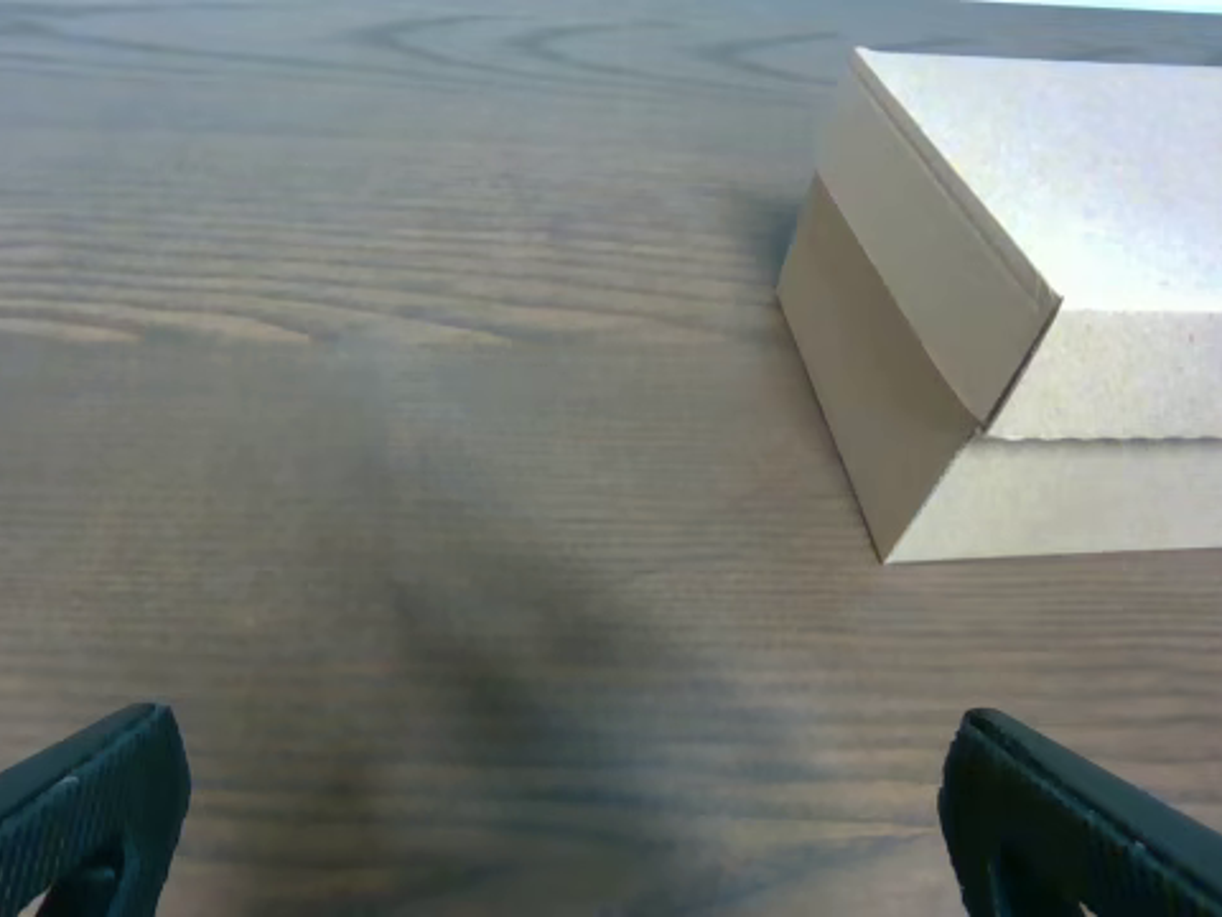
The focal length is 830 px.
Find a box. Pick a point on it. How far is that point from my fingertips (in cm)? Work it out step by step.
Where the fingertips would meet: pixel (550, 753), depth ≈ 9.5 cm
Box: pixel (1075, 276), depth ≈ 18.2 cm
Ahead = object depth - fingertip depth = 18.2 - 9.5 = 8.7 cm
Right of the fingertips ≈ 11.6 cm
Down from the fingertips ≈ -7.5 cm
Distance = √(ahead² + right² + down²) = √(8.7² + 11.6² + (-7.5)²) = 16.3 cm
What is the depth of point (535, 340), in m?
0.314
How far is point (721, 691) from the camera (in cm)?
22.9
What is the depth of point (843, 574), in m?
0.257
